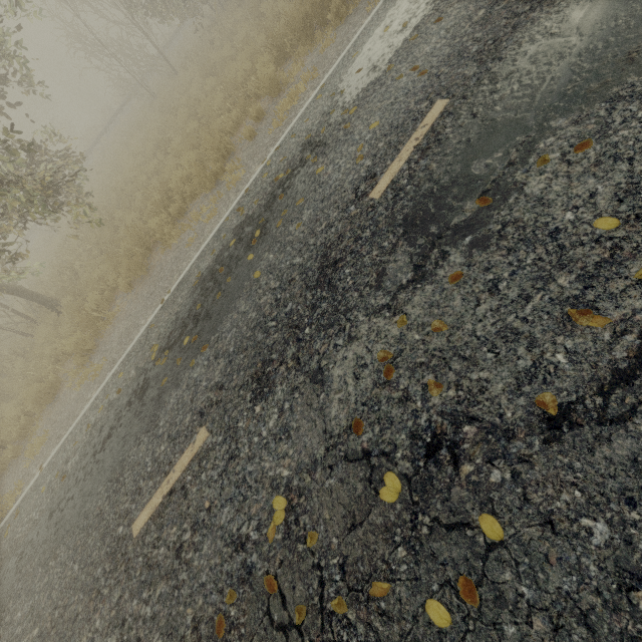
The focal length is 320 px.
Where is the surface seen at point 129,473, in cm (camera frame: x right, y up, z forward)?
(-264, -211, 443)

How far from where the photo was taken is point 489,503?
2094 mm

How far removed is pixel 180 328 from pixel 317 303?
116 inches

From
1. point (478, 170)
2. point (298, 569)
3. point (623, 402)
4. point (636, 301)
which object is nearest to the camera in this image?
point (623, 402)

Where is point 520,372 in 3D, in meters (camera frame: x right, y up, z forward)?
(1.42, -0.37, 2.30)

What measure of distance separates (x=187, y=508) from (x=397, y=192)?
14.0 ft

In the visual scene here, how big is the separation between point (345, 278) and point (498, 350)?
1749 mm

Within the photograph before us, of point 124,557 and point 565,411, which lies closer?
point 565,411

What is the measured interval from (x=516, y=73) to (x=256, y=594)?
5.68m

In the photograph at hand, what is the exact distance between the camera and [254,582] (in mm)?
2742

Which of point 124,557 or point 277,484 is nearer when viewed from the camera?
point 277,484

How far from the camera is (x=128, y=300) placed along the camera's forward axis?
26.8 feet

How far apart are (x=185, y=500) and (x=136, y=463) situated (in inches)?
51.9

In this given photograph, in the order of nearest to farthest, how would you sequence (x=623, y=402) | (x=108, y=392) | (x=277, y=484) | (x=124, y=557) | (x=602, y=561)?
(x=602, y=561), (x=623, y=402), (x=277, y=484), (x=124, y=557), (x=108, y=392)

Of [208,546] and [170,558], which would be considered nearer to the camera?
[208,546]

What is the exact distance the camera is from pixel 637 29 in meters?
2.88

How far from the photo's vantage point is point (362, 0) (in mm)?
7703

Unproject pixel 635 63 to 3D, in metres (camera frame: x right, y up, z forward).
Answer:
(2.70, 2.21, 2.76)

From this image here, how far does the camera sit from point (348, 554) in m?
2.43

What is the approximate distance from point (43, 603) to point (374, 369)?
5.54 m

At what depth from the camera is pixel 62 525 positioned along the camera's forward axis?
16.0 ft

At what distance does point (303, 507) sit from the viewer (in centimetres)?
278

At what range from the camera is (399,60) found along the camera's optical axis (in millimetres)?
4996
